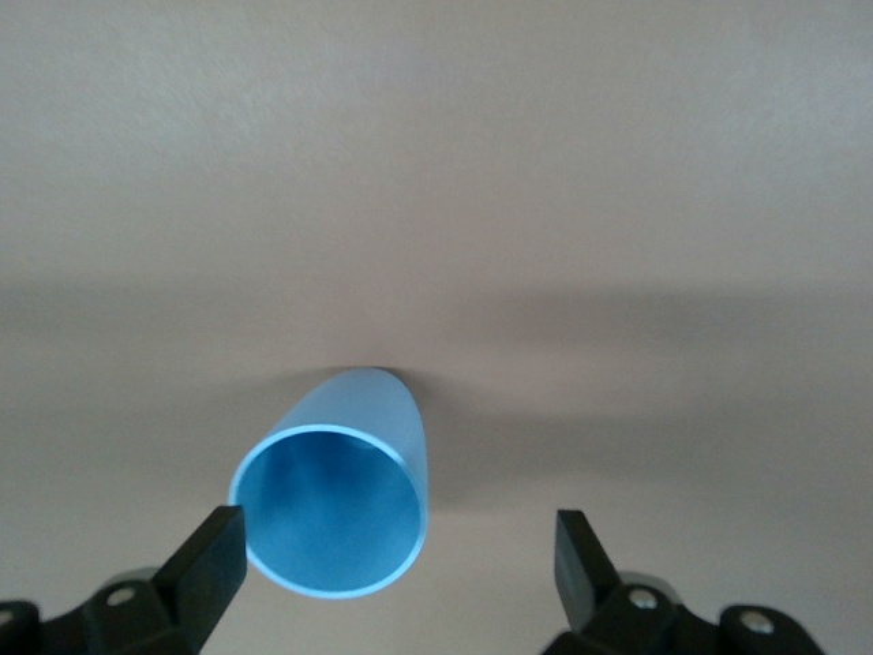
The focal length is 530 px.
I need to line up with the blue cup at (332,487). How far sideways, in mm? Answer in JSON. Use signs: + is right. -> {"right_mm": -43}
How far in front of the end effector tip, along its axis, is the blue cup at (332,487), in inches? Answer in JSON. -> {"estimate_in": 4.1}
